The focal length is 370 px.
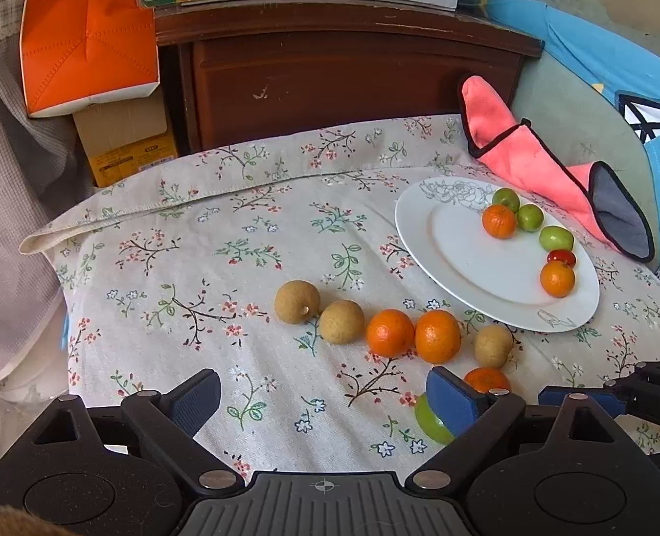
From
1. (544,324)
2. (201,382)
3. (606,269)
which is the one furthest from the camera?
(606,269)

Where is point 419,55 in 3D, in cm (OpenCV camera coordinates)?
(10.3, -24.7, 36.2)

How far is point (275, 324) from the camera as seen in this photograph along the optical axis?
239 millimetres

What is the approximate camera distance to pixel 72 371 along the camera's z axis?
7.85 inches

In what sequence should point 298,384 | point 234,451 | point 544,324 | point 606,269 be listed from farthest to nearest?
point 606,269
point 544,324
point 298,384
point 234,451

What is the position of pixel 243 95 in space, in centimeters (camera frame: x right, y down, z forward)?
(-8.5, -17.2, 32.8)

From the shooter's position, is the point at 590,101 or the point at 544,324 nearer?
the point at 544,324

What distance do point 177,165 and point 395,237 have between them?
215 millimetres

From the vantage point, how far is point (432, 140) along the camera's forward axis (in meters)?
0.41

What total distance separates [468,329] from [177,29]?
1.102 feet

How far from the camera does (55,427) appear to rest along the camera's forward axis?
0.218 ft

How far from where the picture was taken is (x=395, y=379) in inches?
8.48

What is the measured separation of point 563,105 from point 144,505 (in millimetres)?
571

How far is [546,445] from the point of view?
6.3 centimetres

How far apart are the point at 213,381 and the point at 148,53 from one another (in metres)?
0.38

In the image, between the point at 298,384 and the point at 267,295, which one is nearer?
the point at 298,384

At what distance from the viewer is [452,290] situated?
245mm

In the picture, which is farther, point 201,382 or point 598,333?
point 598,333

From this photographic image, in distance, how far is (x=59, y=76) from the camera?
282mm

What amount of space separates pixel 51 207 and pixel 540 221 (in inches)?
22.86

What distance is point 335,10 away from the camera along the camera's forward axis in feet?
0.92

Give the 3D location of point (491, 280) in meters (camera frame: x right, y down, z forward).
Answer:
(0.130, 0.009, 0.274)

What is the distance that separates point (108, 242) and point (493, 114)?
462mm
